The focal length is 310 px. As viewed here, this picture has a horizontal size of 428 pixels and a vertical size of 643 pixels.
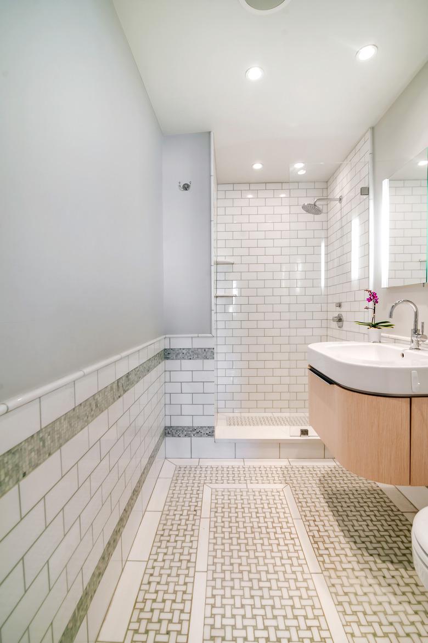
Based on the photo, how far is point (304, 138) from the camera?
8.16 feet

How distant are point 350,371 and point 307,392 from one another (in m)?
1.53

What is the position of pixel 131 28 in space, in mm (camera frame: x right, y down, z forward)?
(-403, -1431, 1528)

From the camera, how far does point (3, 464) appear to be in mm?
670

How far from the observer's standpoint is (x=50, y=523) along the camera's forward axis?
2.76 ft

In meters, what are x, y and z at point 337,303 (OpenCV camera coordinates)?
(1.09, -0.15, 2.75)

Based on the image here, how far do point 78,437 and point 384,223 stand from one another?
2.29 m

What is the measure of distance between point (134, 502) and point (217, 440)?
3.17 ft

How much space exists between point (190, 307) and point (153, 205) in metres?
0.80

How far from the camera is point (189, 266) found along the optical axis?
2.48 meters

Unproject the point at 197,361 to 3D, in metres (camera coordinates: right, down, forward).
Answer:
(-0.13, 0.32, 2.49)

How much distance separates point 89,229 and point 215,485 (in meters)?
1.82

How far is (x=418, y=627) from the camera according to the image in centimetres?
117

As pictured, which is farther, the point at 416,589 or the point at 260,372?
the point at 260,372

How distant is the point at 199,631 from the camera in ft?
3.82

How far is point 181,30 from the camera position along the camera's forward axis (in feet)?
5.03

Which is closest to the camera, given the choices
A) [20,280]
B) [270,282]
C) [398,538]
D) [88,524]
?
[20,280]

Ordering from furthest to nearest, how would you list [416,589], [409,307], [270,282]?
[270,282] > [409,307] > [416,589]

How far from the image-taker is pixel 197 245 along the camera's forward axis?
97.2 inches

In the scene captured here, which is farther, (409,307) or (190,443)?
(190,443)

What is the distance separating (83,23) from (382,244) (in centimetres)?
208

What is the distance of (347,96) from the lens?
6.57 ft

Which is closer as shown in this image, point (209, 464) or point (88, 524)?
point (88, 524)
